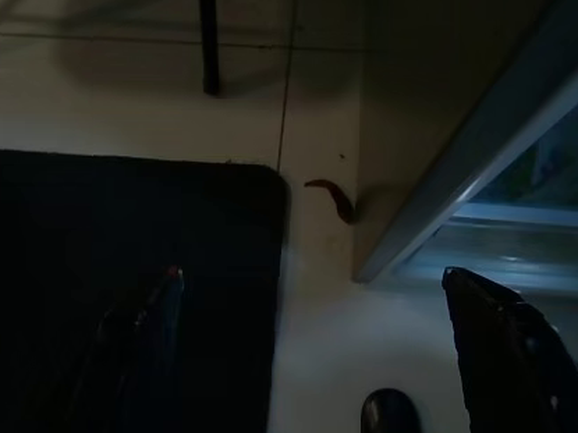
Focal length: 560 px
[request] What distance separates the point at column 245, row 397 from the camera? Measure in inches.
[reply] Approximately 25 in.
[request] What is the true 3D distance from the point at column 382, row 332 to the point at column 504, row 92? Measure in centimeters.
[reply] Approximately 52 cm.
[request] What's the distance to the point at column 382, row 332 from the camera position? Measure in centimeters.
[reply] Approximately 66 cm.
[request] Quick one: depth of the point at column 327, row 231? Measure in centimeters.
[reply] Approximately 71 cm.
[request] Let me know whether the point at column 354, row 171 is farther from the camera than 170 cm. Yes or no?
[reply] No.
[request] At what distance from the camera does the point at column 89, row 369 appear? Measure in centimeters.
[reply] Approximately 7 cm.
